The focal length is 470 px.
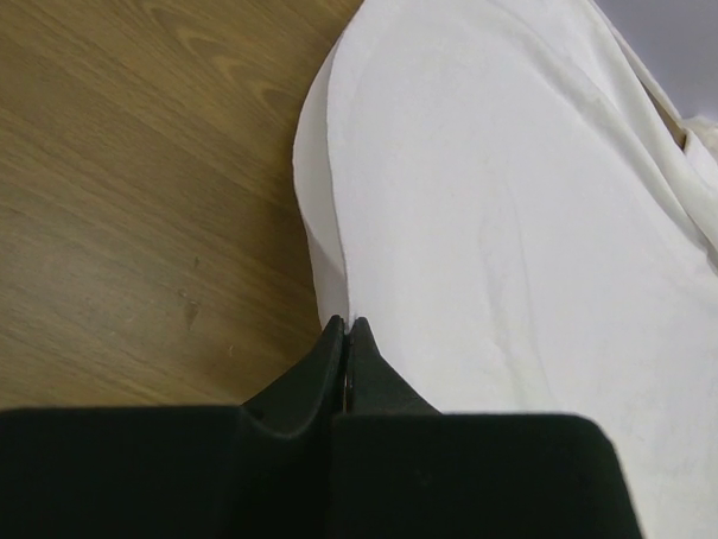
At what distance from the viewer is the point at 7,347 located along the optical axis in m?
0.189

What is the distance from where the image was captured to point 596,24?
0.445 m

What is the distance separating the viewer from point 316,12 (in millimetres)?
292

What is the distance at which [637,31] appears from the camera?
0.483m

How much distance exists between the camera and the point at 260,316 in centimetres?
24.2

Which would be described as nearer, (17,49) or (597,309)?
(17,49)

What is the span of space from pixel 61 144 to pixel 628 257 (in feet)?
1.428

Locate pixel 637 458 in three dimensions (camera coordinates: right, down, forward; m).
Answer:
(0.232, 0.157, 0.377)

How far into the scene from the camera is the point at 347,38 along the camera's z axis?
290 mm

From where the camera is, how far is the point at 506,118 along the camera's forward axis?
0.358 metres

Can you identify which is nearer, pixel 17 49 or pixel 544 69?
pixel 17 49

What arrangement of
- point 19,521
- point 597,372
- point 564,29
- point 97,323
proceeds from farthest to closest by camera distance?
point 564,29
point 597,372
point 97,323
point 19,521

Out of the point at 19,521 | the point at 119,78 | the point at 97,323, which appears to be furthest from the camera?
the point at 119,78

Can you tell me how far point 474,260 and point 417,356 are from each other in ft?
0.272

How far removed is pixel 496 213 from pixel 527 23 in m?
0.180

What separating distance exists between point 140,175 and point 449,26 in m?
0.247

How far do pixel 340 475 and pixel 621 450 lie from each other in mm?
419

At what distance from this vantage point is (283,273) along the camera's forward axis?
0.253m

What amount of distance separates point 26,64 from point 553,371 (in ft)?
1.193

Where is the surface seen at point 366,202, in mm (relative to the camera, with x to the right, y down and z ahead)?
(4, -40, 279)

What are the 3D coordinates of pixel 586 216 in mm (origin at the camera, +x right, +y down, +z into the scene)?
(196, -45, 394)

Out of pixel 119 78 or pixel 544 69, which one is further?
pixel 544 69

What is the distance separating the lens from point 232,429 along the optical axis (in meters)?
0.036
